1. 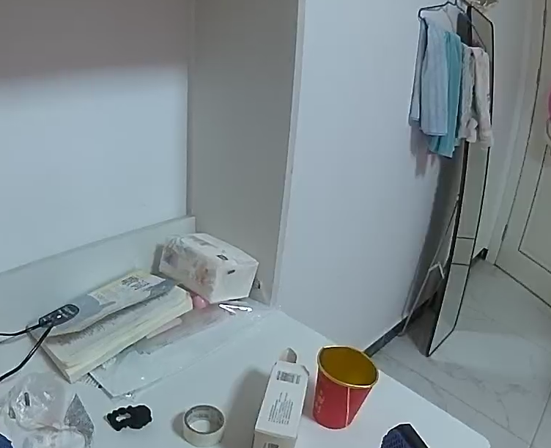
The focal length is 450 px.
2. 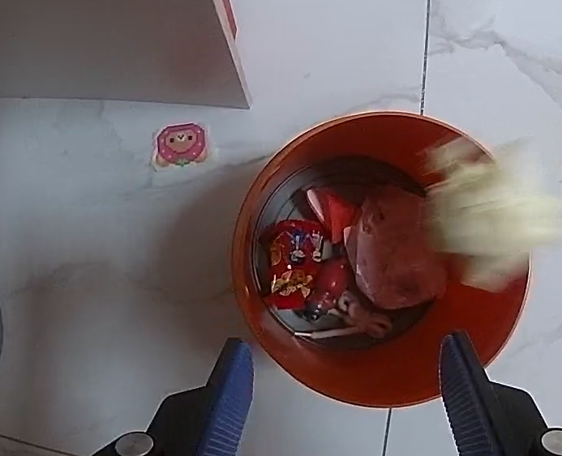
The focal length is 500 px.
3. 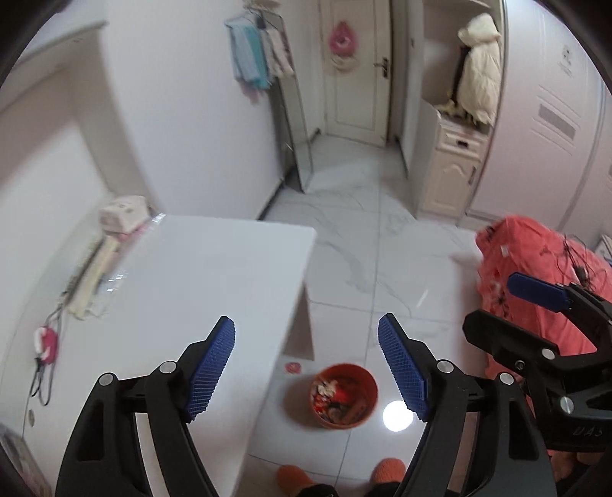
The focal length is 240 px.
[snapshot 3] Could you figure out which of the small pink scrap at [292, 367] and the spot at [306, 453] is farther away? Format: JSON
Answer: {"estimate": "small pink scrap at [292, 367]"}
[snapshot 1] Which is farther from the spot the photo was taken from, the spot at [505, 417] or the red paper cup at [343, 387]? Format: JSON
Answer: {"estimate": "spot at [505, 417]"}
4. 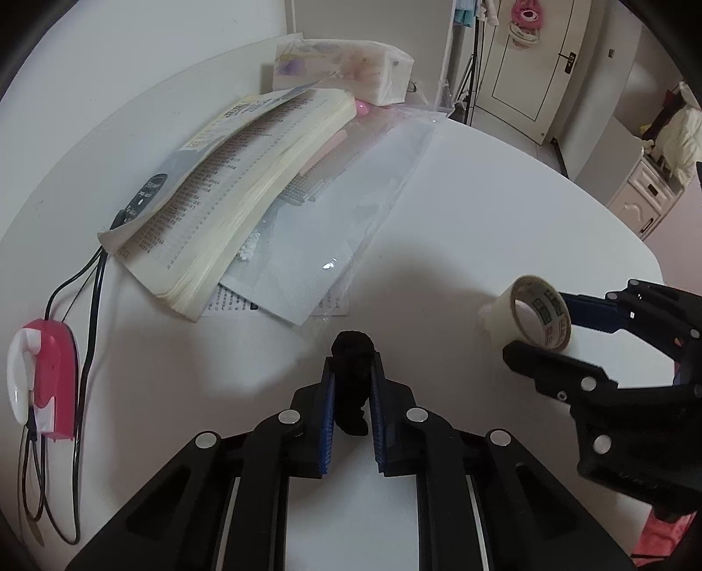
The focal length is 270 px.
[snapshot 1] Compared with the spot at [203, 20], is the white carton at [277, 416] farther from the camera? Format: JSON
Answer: {"estimate": false}
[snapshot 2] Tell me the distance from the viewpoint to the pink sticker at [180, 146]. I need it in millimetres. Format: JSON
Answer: {"estimate_mm": 660}
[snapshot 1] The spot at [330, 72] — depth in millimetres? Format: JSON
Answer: {"estimate_mm": 986}
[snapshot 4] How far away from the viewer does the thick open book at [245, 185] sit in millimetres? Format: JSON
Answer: {"estimate_mm": 157}
